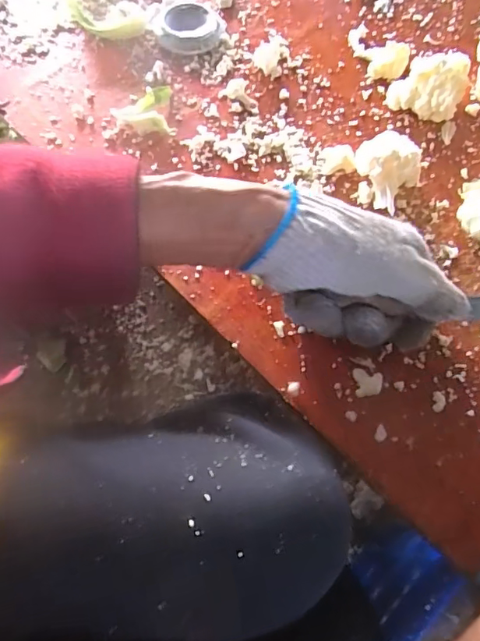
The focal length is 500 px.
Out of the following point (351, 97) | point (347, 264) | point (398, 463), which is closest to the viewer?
point (347, 264)

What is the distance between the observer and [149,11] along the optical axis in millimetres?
446

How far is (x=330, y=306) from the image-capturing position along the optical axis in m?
0.295

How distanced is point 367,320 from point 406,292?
0.027m

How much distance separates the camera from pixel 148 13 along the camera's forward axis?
1.460 feet

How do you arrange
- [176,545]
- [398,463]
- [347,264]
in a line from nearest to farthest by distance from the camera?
[176,545] < [347,264] < [398,463]

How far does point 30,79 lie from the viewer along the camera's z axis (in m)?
0.431

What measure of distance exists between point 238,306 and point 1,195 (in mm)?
163

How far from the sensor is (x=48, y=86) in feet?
1.403

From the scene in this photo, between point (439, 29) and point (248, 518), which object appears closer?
point (248, 518)

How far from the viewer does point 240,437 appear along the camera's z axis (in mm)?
256

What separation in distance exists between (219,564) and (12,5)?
50.6 cm

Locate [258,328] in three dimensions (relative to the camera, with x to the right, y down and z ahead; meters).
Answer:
(0.013, 0.006, 0.345)

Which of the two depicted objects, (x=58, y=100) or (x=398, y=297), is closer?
(x=398, y=297)

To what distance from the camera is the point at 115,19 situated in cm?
45.0

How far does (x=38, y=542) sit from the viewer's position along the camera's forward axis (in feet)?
0.701

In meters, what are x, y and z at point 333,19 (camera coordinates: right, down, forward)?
(0.085, -0.273, 0.455)

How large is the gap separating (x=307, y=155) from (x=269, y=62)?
99 millimetres

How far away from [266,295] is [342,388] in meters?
0.083

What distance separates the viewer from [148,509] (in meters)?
0.218

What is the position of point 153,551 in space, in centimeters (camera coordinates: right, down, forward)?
(-3.6, 9.7, 21.1)

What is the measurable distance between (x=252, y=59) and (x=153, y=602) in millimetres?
412

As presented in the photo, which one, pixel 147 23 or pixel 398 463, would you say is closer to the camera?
pixel 398 463
